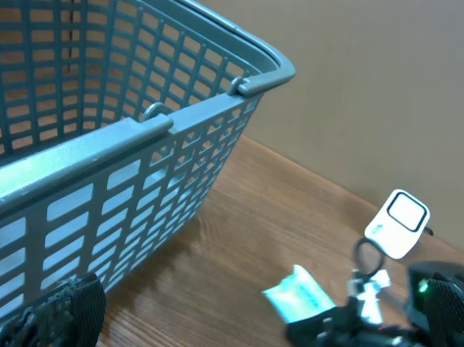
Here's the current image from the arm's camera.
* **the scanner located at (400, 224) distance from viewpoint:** 61.9cm
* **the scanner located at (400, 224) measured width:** 8.7cm
